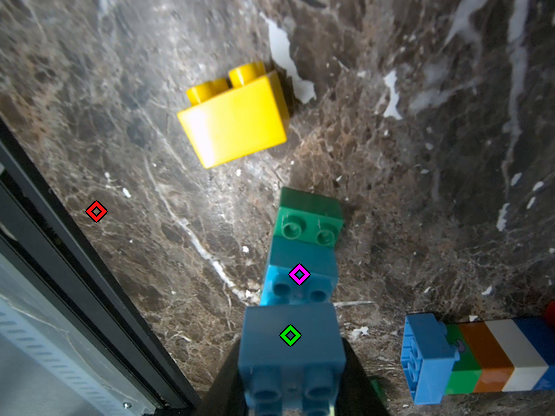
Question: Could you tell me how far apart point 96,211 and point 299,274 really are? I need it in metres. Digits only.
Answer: 0.124

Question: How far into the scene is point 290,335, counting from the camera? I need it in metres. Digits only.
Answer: 0.073

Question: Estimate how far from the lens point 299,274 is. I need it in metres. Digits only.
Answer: 0.100

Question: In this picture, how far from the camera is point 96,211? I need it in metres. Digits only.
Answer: 0.141

